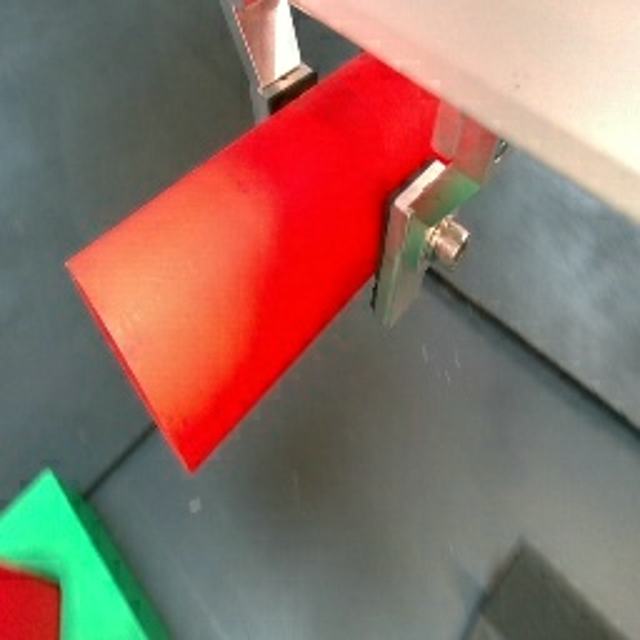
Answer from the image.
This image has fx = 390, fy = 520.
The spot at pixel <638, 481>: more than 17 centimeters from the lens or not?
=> yes
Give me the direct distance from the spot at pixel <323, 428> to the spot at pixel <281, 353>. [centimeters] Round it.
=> I get 17 centimeters.
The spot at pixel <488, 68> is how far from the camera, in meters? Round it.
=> Close to 0.06 meters.
